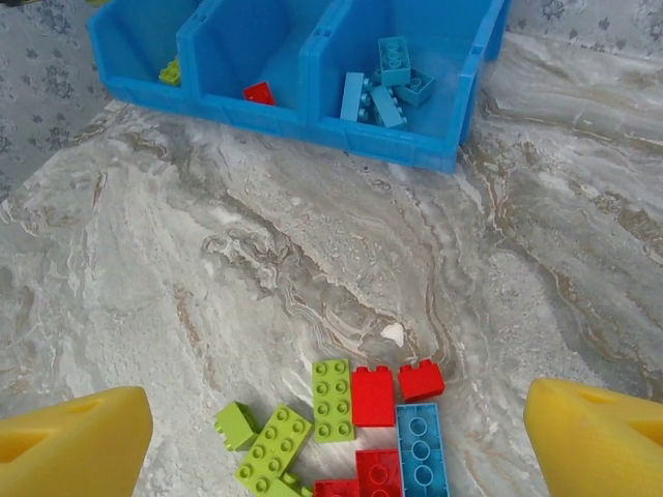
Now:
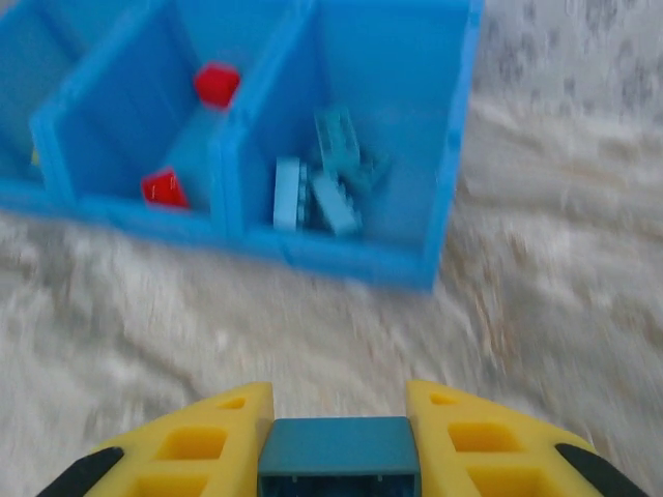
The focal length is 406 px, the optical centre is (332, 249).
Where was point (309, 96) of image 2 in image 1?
[376, 27]
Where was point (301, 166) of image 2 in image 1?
[365, 79]
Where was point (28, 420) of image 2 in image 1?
[164, 242]
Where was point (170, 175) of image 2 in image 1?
[264, 85]
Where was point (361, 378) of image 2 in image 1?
[393, 230]
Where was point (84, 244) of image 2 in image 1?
[199, 136]
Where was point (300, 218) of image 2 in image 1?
[360, 116]
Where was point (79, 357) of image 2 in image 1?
[196, 207]
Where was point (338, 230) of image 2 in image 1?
[388, 126]
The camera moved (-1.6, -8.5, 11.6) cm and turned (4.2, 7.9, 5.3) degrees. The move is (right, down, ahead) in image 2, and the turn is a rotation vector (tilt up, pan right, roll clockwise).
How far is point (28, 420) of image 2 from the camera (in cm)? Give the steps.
Match in image 1: (164, 242)
Lens distortion: small
Corrected for the turn = (164, 242) rotated by (-4.2, -7.9, -5.3) degrees = (95, 292)
Shift in y = 292 - 420 = -128 px
Pixels from centre = 292 - 249 = 43 px
Depth = (focal length · move down - pixels from centre · move ahead) / shift = (406 · (-8.5) - 43 · 11.6) / (-128) = (-3451 - 498.8) / (-128) = -3949.8 / (-128) = 30.9 cm
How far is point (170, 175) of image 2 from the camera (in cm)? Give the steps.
Match in image 1: (264, 85)
Lens distortion: small
Corrected for the turn = (264, 85) rotated by (-4.2, -7.9, -5.3) degrees = (194, 123)
Shift in y = 123 - 175 = -52 px
Pixels from centre = 123 - 249 = -126 px
Depth = (focal length · move down - pixels from centre · move ahead) / shift = (406 · (-8.5) - (-126) · 11.6) / (-52) = (-3451 - (-1461.6)) / (-52) = -1989.4 / (-52) = 38.3 cm
